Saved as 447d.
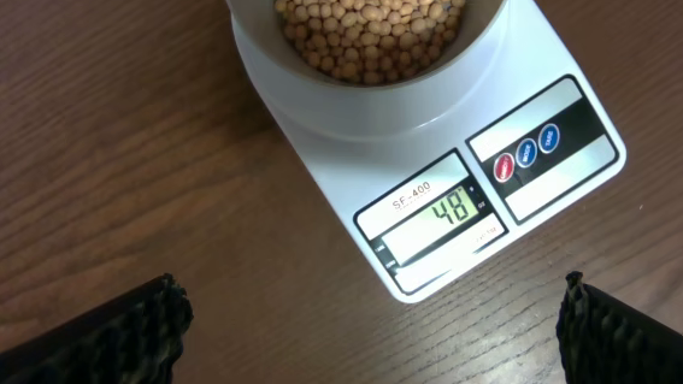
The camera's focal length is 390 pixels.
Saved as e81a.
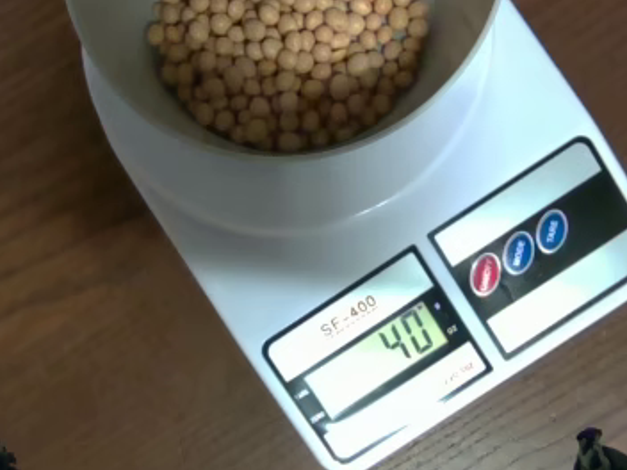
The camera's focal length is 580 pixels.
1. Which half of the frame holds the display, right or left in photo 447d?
right
